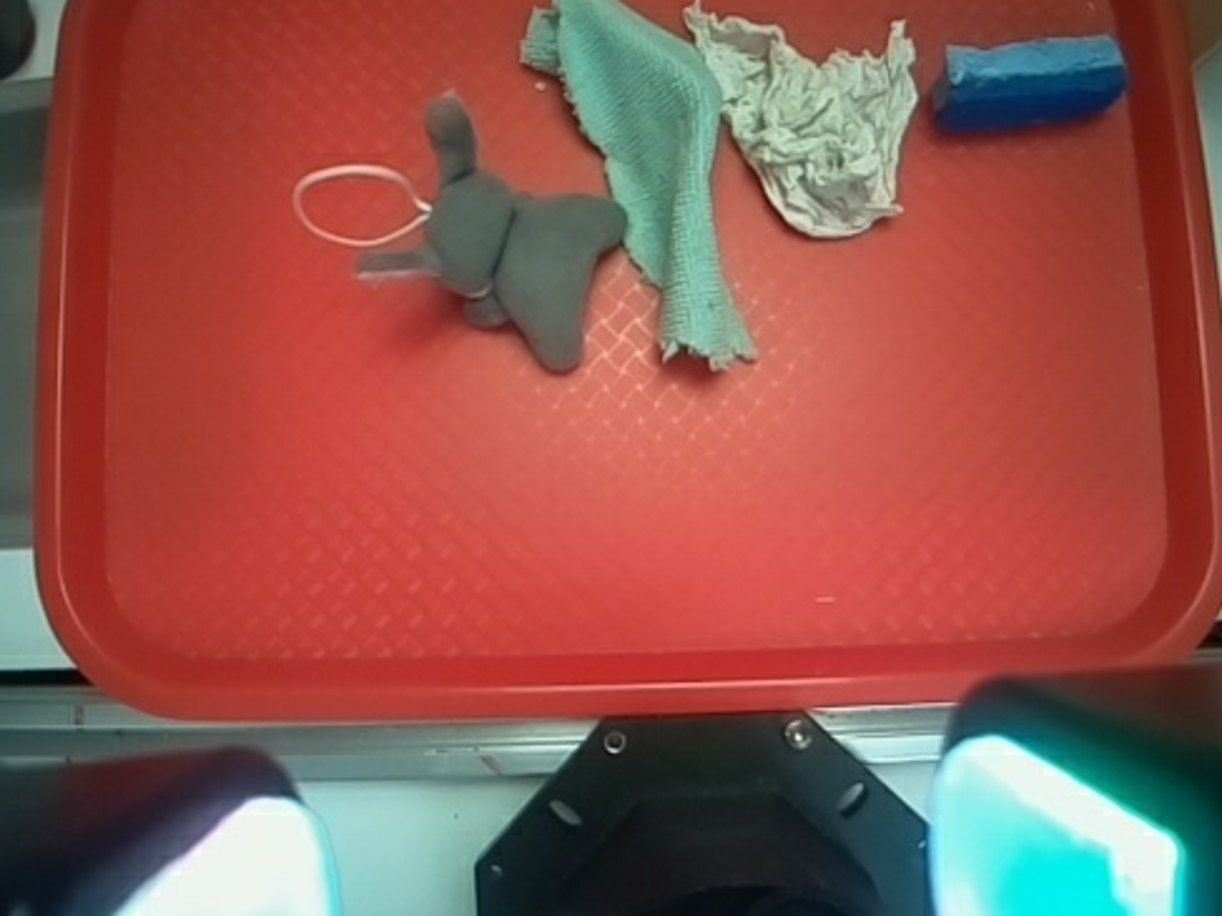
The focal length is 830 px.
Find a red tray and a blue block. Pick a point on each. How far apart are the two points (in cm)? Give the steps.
Red tray: pixel (636, 621), depth ≈ 28.1 cm
Blue block: pixel (1027, 81), depth ≈ 26.3 cm
Offset in the image plane ≈ 22.0 cm
Depth offset = 28.1 - 26.3 = 1.8 cm
Total distance = √(offset in the image plane² + depth offset²) = √(22.0² + 1.8²) = 22.1 cm
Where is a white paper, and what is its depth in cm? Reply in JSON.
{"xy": [821, 124], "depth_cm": 26.2}
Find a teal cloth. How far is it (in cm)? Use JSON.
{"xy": [663, 171], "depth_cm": 27.3}
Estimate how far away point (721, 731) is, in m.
0.266
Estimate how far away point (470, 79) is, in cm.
29.0
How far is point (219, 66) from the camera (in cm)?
29.0
